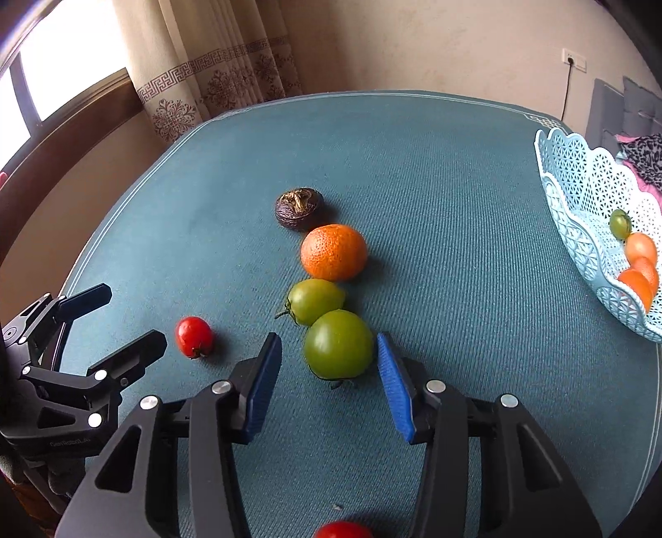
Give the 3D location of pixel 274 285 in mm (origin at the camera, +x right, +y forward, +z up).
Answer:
(-37, 171, -9)

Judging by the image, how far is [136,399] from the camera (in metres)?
0.137

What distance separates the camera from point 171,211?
0.847ft

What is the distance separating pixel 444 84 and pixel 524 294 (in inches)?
52.40

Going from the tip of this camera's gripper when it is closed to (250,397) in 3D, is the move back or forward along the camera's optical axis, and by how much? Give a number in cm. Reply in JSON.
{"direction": "back", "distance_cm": 5.5}

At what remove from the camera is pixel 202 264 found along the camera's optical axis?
19.7 cm

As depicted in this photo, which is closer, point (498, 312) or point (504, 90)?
point (498, 312)

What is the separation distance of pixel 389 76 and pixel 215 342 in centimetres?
139.2

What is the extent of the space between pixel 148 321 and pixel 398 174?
0.257 m

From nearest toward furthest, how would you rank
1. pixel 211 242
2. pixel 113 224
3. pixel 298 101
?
pixel 211 242
pixel 113 224
pixel 298 101

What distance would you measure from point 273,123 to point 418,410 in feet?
1.369

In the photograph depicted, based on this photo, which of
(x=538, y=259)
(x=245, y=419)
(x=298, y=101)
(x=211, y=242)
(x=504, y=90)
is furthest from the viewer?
(x=504, y=90)

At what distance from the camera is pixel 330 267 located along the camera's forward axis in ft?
0.456

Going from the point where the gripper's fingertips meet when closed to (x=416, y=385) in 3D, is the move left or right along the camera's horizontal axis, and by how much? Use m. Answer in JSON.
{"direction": "right", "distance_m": 0.029}

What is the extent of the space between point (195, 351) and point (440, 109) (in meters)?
0.420

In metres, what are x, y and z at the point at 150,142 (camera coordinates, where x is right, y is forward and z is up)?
(-0.499, 0.513, 0.365)

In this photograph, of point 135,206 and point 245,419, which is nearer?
point 245,419

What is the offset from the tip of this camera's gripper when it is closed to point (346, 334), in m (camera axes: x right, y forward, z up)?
(0.007, -0.017, 0.009)

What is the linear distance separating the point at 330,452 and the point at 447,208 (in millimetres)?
185

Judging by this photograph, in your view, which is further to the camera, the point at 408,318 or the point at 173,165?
the point at 173,165

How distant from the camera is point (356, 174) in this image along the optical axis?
22.5 cm

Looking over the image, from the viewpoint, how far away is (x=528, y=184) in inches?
7.15

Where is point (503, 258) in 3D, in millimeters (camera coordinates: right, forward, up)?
(122, 147, 10)

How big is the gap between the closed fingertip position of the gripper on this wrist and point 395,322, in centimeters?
4.0

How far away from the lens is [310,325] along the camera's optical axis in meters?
0.136

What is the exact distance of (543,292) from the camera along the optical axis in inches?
4.90

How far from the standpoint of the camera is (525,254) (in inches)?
5.67
